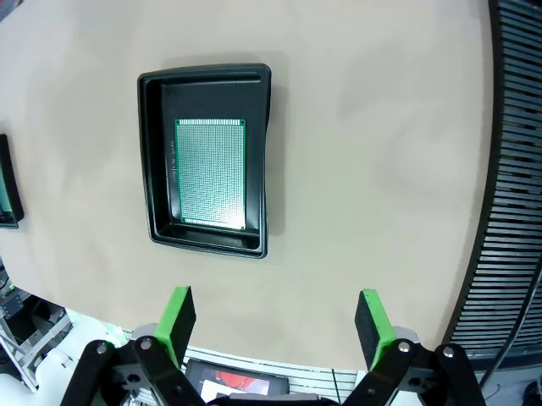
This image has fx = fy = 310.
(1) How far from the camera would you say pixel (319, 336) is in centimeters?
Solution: approx. 36.5 cm
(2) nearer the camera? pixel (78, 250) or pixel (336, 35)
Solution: pixel (336, 35)
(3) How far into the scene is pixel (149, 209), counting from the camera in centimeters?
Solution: approx. 31.8 cm
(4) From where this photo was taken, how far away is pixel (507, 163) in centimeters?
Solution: approx. 21.9 cm
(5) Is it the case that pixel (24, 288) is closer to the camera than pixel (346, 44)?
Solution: no
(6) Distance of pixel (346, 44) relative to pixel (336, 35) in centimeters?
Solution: approx. 1.2 cm
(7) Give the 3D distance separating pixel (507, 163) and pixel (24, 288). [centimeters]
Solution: approx. 91.1 cm
